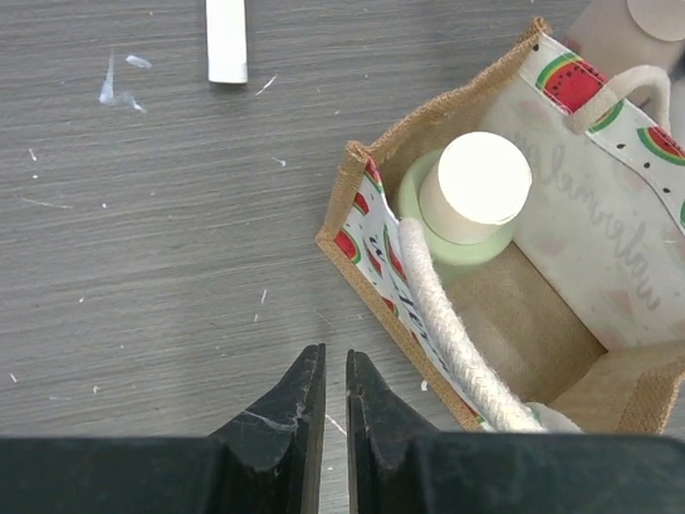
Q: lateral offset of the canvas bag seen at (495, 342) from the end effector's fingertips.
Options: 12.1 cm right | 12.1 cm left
12.1 cm right
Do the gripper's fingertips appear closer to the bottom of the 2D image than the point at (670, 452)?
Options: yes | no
no
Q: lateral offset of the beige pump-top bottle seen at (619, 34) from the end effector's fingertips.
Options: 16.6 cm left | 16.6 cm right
16.6 cm right
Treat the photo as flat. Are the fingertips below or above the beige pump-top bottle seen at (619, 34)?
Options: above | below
below
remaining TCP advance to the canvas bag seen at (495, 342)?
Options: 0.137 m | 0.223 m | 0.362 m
0.137 m
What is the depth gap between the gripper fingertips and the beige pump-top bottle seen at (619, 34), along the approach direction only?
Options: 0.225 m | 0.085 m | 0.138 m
0.225 m
